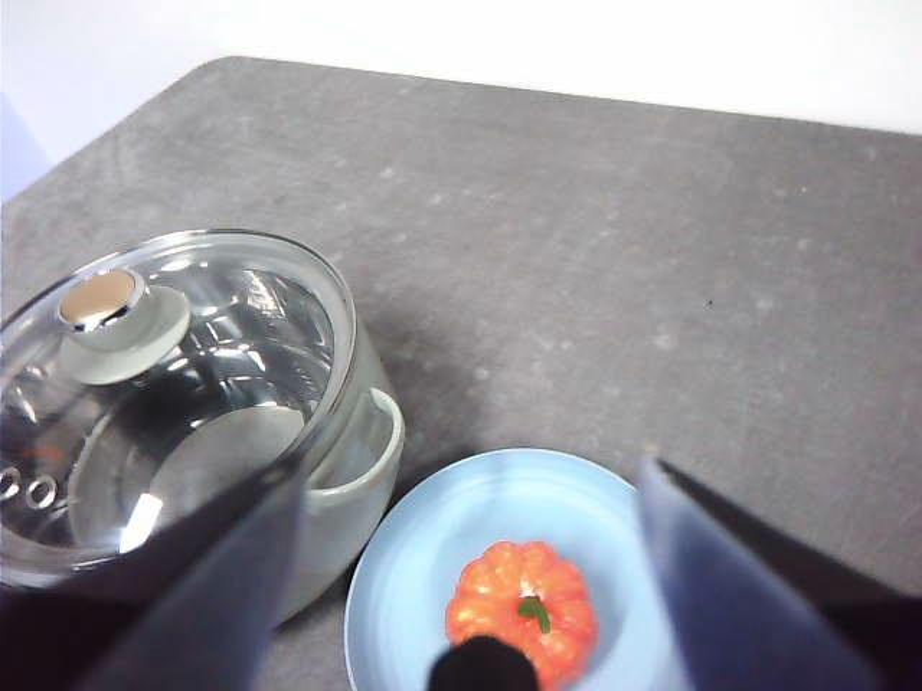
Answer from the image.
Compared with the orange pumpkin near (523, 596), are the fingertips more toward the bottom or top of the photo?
top
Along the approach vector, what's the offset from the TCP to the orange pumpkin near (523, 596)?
14.9 cm
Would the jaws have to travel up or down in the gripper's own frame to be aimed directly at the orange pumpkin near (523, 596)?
down
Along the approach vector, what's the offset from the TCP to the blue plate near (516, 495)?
24.8 cm
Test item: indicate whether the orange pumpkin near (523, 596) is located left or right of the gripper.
right
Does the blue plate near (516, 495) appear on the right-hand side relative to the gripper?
yep
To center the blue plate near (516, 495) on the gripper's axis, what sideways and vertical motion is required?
right by 3.0 cm, down by 17.7 cm
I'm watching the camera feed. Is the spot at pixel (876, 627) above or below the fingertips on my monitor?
below
